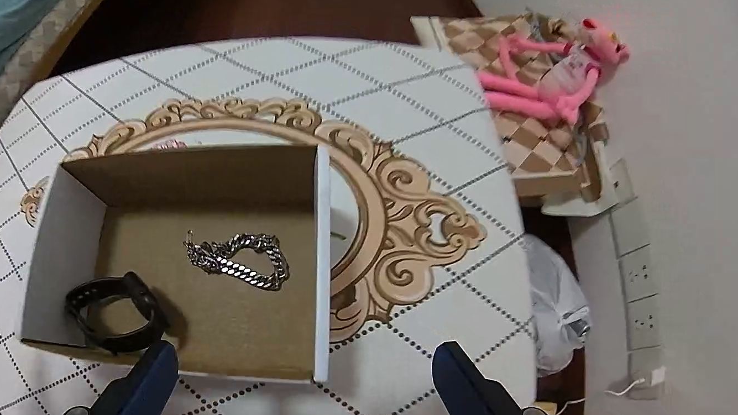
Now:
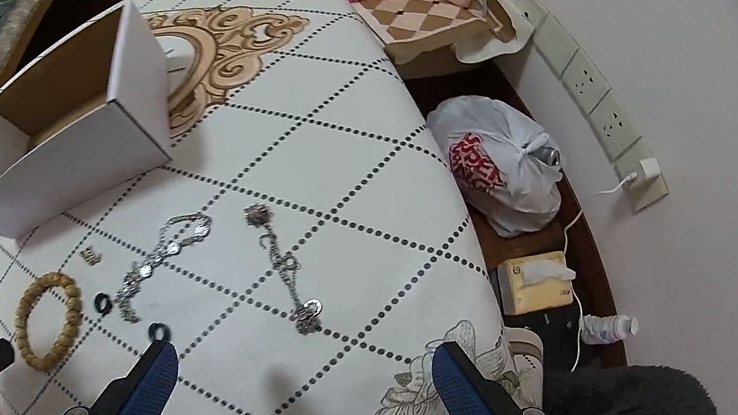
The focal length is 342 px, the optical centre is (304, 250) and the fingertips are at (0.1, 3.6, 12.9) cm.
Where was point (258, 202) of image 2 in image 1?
out of view
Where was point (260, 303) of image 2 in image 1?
out of view
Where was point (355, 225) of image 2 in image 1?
out of view
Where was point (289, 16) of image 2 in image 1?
[467, 213]
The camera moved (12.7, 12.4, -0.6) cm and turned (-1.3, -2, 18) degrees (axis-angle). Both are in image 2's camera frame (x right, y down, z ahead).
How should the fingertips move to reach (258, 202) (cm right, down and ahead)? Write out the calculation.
Match in image 1: out of view, so can't triangulate
Depth ≈ 19.1 cm
Right of the camera = (x - centre x) * depth / focal length = (258 - 304) * 19.1 / 342 = -2.6 cm
Down from the camera = (y - centre y) * depth / focal length = (202 - 250) * 19.1 / 342 = -2.7 cm
Offset = (right, down, depth) - fingertips = (-2.6, -2.7, 19.1) - (0.1, 3.6, 12.9) = (-2.7, -6.3, 6.2) cm
Between the fingers? no
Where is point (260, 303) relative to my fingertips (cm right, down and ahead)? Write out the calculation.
Match in image 1: out of view, so can't triangulate
Depth ≈ 17.6 cm
Right of the camera = (x - centre x) * depth / focal length = (260 - 304) * 17.6 / 342 = -2.3 cm
Down from the camera = (y - centre y) * depth / focal length = (303 - 250) * 17.6 / 342 = 2.7 cm
Offset = (right, down, depth) - fingertips = (-2.3, 2.7, 17.6) - (0.1, 3.6, 12.9) = (-2.4, -0.9, 4.7) cm
Between the fingers? no
